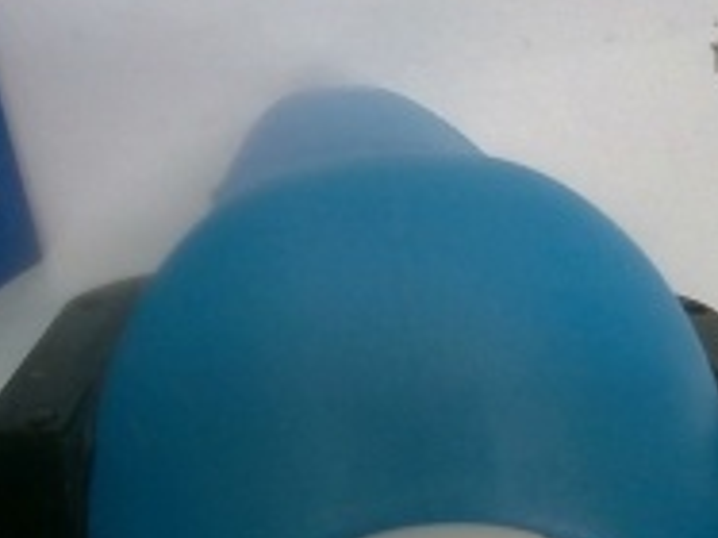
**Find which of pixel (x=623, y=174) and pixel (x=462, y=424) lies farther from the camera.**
pixel (x=623, y=174)

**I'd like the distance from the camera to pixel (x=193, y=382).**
around 6.9 cm

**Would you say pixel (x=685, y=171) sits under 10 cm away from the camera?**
no

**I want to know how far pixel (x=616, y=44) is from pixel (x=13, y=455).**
around 18.7 cm

